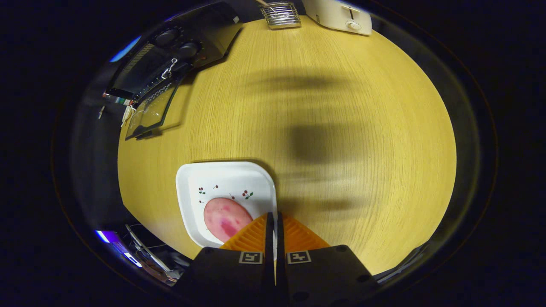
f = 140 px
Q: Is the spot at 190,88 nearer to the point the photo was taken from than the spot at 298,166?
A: no
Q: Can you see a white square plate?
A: yes
